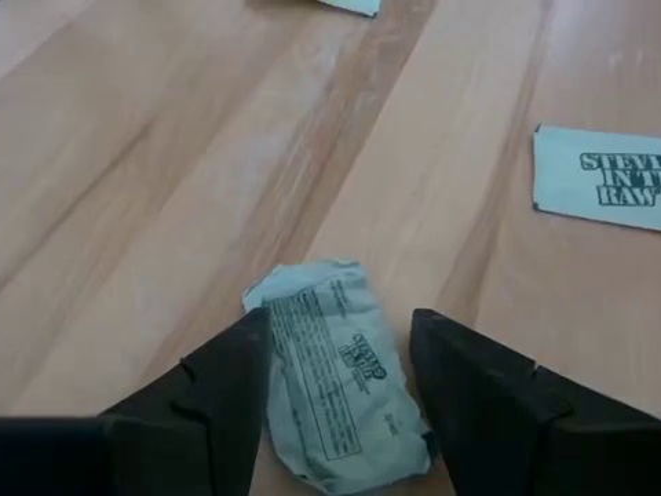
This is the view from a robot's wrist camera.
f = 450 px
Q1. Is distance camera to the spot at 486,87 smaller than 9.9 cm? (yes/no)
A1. No

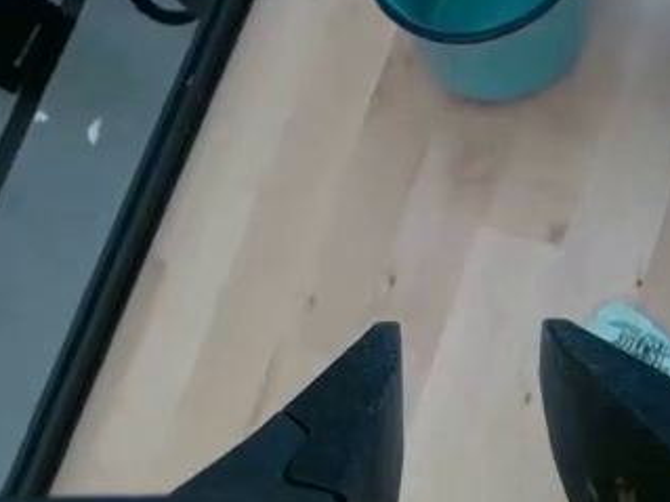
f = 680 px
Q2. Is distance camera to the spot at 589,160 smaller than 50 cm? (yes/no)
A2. Yes

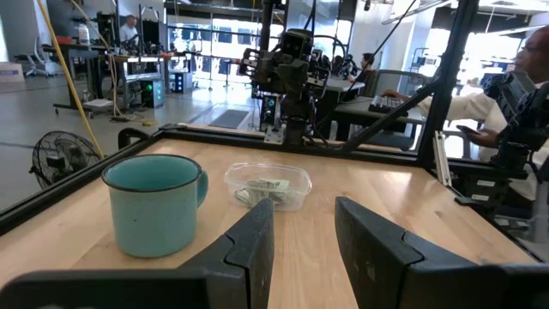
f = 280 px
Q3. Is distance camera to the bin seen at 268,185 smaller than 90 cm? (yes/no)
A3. Yes

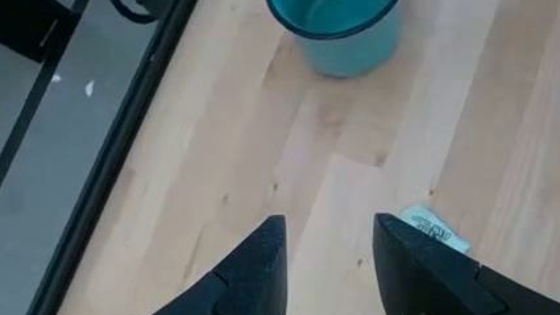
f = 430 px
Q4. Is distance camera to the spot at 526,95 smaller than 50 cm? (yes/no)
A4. Yes

